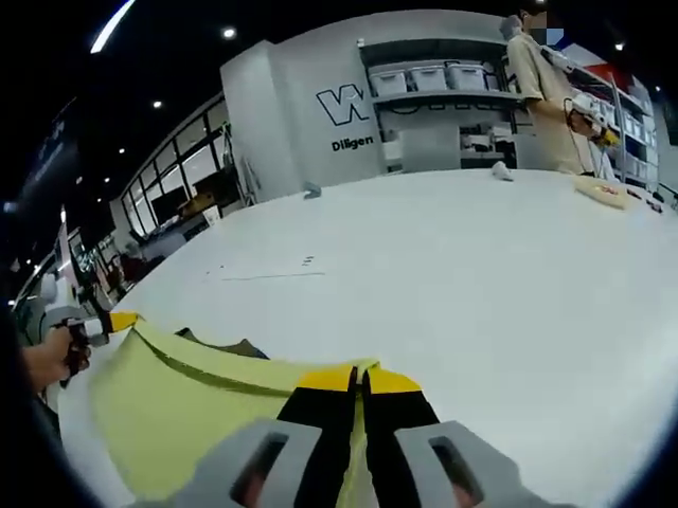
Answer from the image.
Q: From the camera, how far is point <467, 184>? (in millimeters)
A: 515
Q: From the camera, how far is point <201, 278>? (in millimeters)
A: 373
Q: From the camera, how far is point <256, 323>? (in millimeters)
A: 224
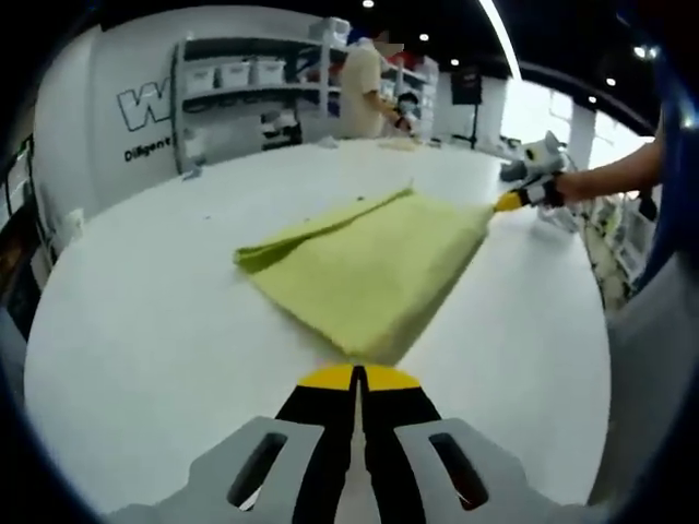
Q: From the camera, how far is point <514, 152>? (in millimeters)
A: 2707
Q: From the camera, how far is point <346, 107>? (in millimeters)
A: 1296
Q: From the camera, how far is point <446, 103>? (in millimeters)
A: 3878
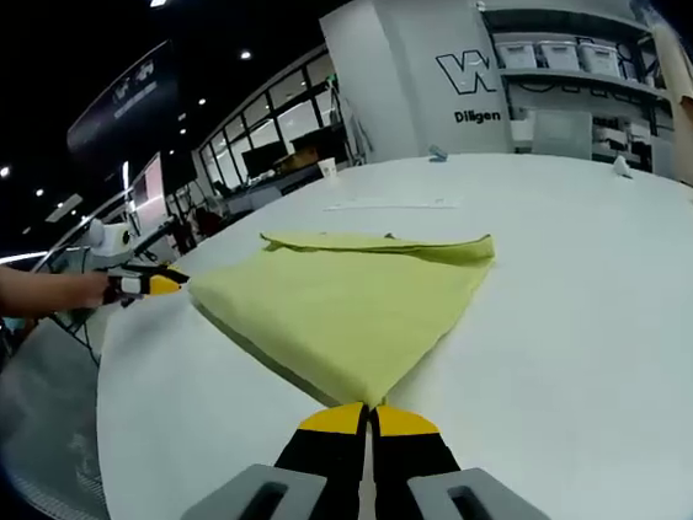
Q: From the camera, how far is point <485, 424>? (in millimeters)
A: 100
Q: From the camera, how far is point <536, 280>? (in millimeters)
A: 181
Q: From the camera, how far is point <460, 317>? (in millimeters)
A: 176
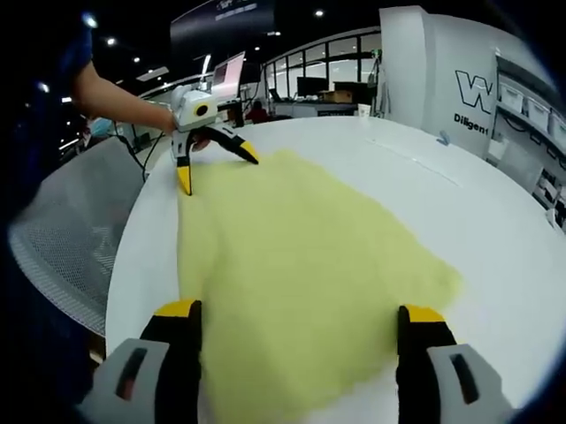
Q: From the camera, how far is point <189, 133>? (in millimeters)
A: 251
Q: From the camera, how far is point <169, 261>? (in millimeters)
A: 158
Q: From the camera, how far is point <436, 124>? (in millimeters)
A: 1694
